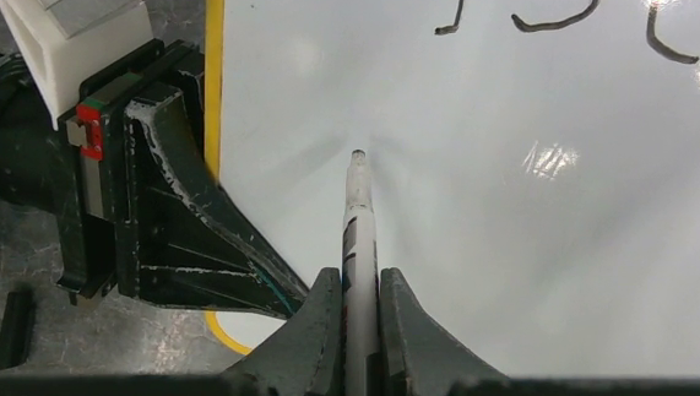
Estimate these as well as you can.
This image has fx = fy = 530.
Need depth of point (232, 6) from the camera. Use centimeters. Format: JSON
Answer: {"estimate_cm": 17}
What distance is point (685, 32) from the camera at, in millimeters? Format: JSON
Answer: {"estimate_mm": 148}
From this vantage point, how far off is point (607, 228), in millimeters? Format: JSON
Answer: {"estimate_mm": 189}
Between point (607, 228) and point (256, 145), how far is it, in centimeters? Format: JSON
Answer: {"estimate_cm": 13}
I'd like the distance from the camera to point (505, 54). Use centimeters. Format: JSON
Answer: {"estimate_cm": 16}
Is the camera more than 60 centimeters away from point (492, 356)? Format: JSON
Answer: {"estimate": false}
